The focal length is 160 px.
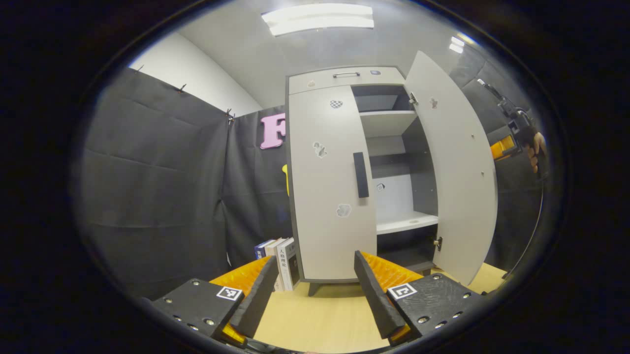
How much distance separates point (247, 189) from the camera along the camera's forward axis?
3.850 ft

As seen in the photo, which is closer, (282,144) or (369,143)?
(369,143)

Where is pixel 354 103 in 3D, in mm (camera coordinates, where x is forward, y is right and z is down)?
(520, 152, -328)

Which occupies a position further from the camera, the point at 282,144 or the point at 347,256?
the point at 282,144

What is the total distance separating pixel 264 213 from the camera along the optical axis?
45.21 inches

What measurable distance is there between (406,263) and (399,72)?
931 mm

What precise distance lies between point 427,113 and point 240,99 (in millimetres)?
2651

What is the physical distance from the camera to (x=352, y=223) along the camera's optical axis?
0.467 m

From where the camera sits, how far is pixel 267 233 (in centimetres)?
113.4

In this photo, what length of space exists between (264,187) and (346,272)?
929 mm

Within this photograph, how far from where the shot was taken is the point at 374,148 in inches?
30.17

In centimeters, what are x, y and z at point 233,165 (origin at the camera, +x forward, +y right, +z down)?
(120.7, -68.3, -12.6)

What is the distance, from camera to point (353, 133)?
1.658ft

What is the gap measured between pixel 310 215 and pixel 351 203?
13.8 cm

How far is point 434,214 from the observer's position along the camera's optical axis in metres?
0.471

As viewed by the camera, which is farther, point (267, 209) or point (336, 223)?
point (267, 209)

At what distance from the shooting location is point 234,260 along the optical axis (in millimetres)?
1090

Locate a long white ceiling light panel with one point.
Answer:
[318,18]
